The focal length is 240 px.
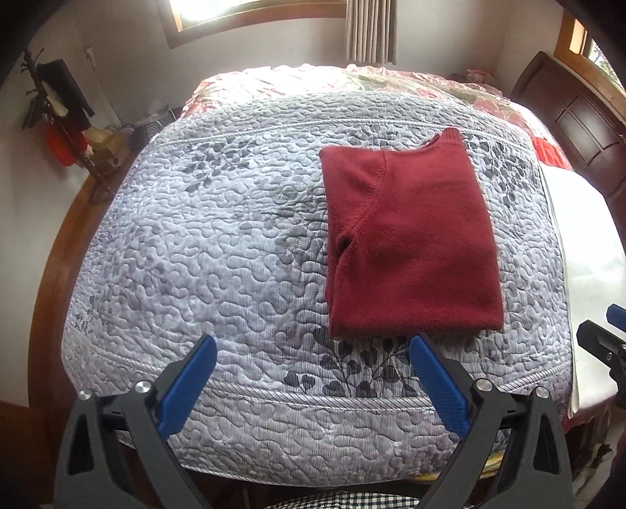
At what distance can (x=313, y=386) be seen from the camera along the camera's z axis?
0.234 meters

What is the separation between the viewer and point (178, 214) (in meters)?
0.357

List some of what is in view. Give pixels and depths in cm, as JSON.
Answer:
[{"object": "grey quilt", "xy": [219, 250], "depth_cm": 31.6}]

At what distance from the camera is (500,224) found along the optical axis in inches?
10.84

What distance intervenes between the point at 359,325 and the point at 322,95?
1.558 ft

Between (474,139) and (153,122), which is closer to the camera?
(474,139)

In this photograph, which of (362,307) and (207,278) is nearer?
(362,307)

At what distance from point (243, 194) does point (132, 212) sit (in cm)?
25.7

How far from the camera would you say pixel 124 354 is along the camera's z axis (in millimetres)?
260

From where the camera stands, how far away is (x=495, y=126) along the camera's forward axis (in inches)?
13.20

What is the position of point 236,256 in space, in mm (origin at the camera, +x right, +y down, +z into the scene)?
(-104, -13, 312)

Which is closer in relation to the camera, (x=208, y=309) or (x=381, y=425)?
(x=381, y=425)

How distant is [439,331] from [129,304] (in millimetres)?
415

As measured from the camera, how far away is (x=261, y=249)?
0.316m

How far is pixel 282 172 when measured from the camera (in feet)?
1.175

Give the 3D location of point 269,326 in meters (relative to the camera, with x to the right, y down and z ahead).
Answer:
(-0.050, 0.069, 0.265)

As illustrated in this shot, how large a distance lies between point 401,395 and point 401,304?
10.1cm

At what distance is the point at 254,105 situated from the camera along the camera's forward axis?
1.525 feet
